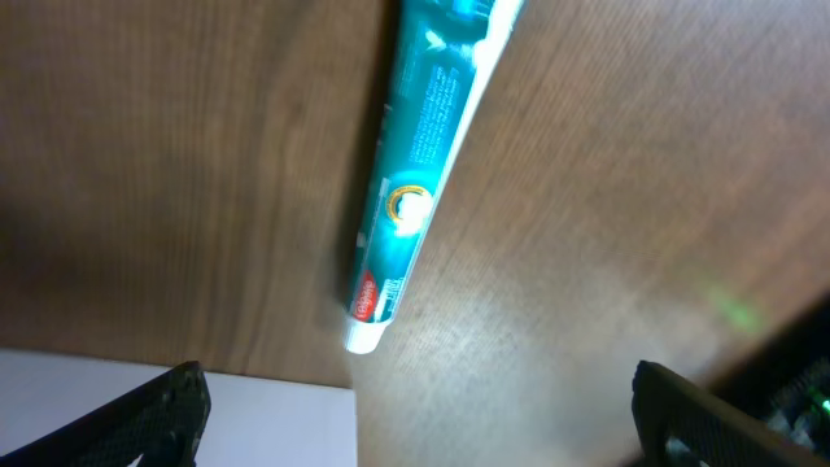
In the eye-in-hand camera, the up/down gap between the gripper's aim and the toothpaste tube at [418, 182] is 2.9 centimeters up.
The arm's lateral step to align the jaws with the toothpaste tube at [418, 182] is 0.2 centimeters right.
Along where the gripper points, the separation between its tips and the toothpaste tube at [418, 182] is 6.1 centimeters.
